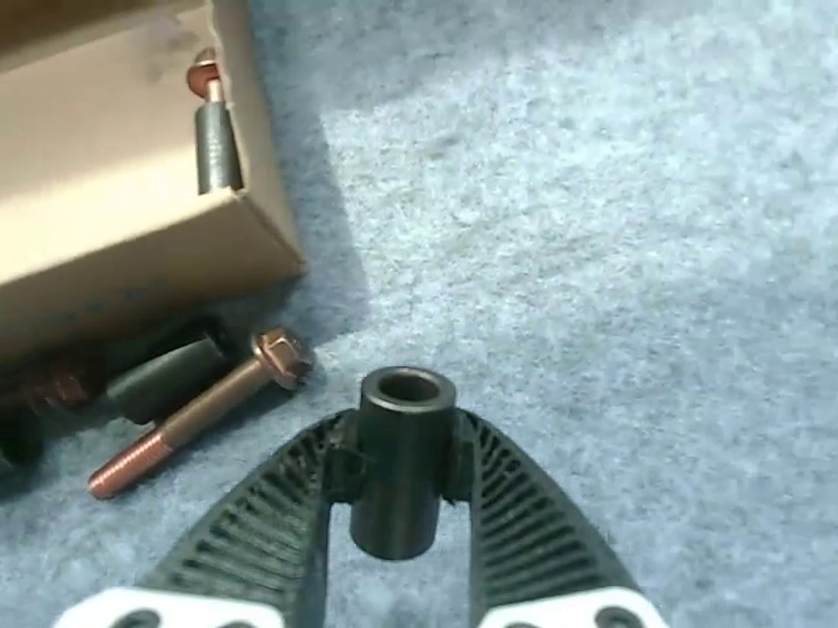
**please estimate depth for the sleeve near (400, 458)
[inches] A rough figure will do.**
approximately 4 in

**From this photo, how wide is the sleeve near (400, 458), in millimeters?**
approximately 16 mm

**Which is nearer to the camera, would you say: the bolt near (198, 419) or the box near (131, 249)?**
the box

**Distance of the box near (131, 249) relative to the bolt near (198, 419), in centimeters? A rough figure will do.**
approximately 5 cm

